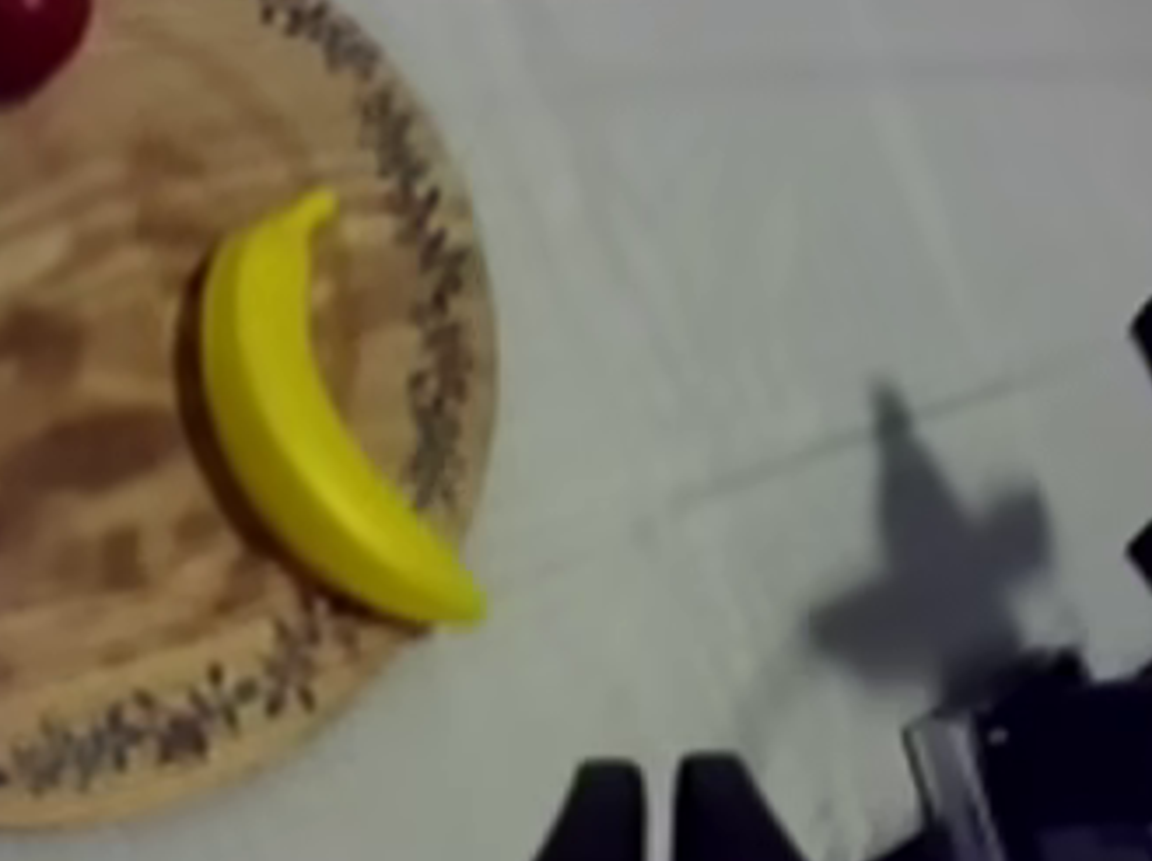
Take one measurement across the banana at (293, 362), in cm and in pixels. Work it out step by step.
Real size ≈ 13.3 cm
Edge pixels: (243, 229), (385, 609)
Size in the image = √((385 - 243)² + (609 - 229)²) = 406 px
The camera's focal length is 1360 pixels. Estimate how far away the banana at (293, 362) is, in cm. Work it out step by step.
Distance = focal length × real size / size in the image = 1360 × 13.3 / 406 = 44.6 cm
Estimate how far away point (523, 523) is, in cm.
48.9
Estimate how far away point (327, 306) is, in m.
0.456
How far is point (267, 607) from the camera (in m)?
0.426
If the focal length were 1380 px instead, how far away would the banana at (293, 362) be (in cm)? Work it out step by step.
Distance = focal length × real size / size in the image = 1380 × 13.3 / 406 = 45.2 cm
